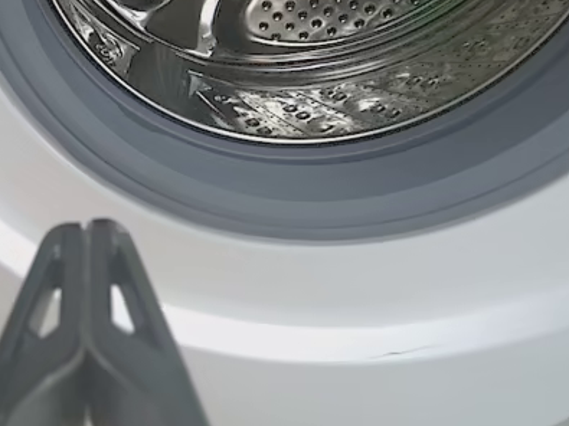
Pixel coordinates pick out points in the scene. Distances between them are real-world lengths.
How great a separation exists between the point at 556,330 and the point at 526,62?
0.145 m

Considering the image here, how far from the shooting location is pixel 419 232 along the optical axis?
0.416 meters

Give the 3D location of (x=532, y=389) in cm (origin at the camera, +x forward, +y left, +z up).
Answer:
(45.8, -13.9, -10.3)

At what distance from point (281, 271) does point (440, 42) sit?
400mm

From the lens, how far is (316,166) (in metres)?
0.438

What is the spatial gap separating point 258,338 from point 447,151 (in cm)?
15.5

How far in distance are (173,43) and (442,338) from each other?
1.480 ft

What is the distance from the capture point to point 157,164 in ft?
1.267

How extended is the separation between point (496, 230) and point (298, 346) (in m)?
0.129

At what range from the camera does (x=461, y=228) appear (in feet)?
1.359

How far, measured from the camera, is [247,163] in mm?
429

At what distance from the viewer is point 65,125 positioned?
36.9 cm

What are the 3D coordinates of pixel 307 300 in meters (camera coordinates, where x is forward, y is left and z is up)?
(0.443, -0.012, -0.052)

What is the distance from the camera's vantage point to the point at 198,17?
2.446ft

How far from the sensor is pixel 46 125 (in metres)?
0.367

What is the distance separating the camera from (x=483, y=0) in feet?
2.430

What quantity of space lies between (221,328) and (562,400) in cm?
20.2

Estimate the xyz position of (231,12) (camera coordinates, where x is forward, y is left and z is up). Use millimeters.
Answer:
(745, 56, 209)
